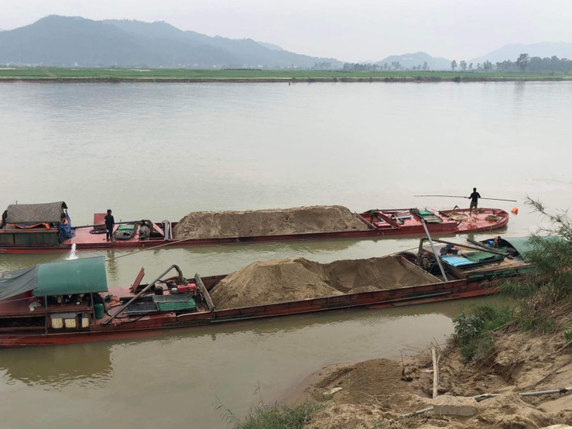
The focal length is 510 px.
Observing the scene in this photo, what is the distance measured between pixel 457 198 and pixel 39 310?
2477 centimetres

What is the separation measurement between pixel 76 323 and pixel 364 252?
12963mm

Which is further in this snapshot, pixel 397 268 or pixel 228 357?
pixel 397 268

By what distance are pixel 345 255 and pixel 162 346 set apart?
1024cm

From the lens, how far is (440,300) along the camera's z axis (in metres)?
17.2

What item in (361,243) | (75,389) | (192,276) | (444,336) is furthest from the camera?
(361,243)

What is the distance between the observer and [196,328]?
15081 mm

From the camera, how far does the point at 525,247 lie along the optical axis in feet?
58.9

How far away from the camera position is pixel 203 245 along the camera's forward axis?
2206 cm

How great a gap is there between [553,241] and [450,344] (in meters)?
3.60

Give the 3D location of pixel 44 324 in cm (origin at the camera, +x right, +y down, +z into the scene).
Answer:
(-662, 302, 1382)

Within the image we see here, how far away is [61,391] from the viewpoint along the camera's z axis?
41.5ft

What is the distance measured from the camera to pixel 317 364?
551 inches

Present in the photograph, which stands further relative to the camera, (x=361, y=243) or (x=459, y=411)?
(x=361, y=243)

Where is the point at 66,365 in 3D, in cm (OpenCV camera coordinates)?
(-589, 406, 1353)

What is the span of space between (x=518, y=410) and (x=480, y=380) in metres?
2.94

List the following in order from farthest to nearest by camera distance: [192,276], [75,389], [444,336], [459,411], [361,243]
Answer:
1. [361,243]
2. [192,276]
3. [444,336]
4. [75,389]
5. [459,411]

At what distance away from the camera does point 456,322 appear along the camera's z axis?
13.4m

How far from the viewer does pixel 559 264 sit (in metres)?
12.0

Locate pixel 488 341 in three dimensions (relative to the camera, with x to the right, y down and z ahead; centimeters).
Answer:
(471, 294, 1188)

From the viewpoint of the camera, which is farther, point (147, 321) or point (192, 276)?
point (192, 276)

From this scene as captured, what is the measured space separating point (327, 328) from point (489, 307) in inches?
191

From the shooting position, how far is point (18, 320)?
13651mm
